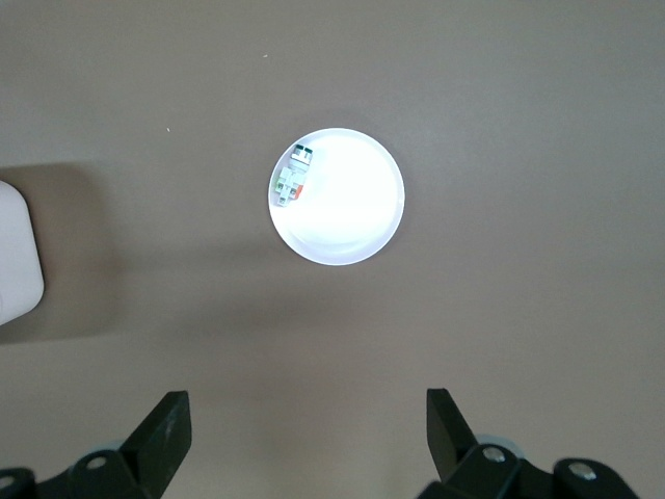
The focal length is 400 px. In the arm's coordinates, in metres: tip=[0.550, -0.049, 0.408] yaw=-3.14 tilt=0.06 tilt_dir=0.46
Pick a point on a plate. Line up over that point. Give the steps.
Plate: at (345, 215)
Where the gripper would land: (340, 252)
Error right in the picture ≈ 0.008 m
Error up in the picture ≈ 0.051 m
Picture right, in the arm's axes = (cos(yaw), sin(yaw)) = (cos(-3.14), sin(-3.14)) = (-1.000, -0.002)
Picture up, in the arm's axes = (-sin(yaw), cos(yaw)) = (0.002, -1.000)
Move = error right × picture right + error up × picture up = 0.008 × (-1.000, -0.002) + 0.051 × (0.002, -1.000) = (-0.008, -0.051) m
New position = tip + move = (0.550, -0.049) + (-0.008, -0.051) = (0.542, -0.100) m
Length of the move = √((-0.008)² + (-0.051)²) = 0.052 m
Lined up before the move (within 0.02 m)? 0.052 ≥ 0.02, so no
